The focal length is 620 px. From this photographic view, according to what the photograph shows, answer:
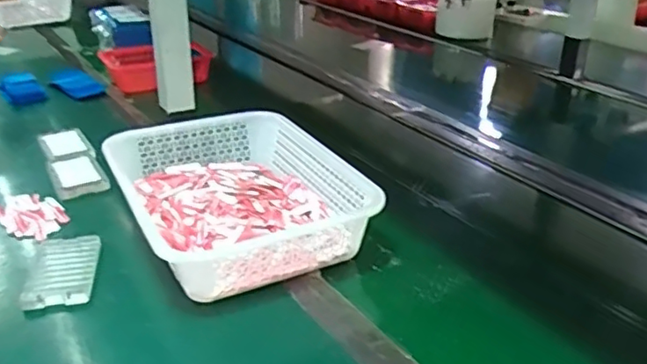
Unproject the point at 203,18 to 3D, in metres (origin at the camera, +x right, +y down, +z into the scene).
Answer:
(-0.441, -0.599, 2.305)

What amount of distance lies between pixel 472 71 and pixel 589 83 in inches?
19.08

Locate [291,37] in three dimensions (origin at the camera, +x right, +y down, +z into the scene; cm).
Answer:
(-13.5, -60.8, 263.1)

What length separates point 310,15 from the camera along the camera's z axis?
2607 mm

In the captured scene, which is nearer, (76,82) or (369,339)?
(369,339)

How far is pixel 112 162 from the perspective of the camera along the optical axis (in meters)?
0.864

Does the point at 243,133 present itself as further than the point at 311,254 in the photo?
Yes

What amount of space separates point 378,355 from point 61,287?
1.153 ft

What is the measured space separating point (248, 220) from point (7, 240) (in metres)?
0.319

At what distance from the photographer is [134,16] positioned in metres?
1.485

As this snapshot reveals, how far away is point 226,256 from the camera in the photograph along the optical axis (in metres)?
0.647

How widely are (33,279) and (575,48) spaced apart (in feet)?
3.997

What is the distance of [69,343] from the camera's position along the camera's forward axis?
23.34 inches

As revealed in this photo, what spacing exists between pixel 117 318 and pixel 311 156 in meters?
0.351

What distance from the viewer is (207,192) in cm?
83.4

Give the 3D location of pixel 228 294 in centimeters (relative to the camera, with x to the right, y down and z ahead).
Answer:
(-10.3, 12.3, 68.1)

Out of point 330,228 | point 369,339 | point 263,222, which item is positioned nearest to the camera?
point 369,339

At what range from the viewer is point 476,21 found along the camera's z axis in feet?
5.813

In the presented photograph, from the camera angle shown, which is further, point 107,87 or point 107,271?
point 107,87

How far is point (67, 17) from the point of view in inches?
77.74

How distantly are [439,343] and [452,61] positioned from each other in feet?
4.413

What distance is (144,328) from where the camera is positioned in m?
0.665

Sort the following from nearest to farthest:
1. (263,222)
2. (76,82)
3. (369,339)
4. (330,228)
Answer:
(369,339) → (330,228) → (263,222) → (76,82)
